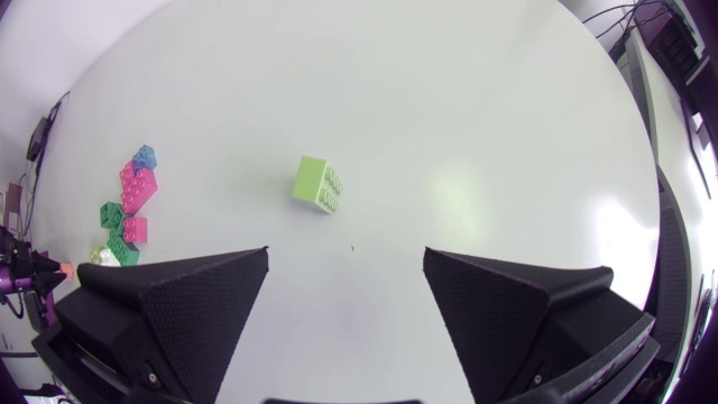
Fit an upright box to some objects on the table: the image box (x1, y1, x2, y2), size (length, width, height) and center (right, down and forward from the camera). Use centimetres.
light green toy brick: [292, 156, 342, 213], [3.1, 2.5, 6.3], [-2.9, -0.9, 20.3] cm

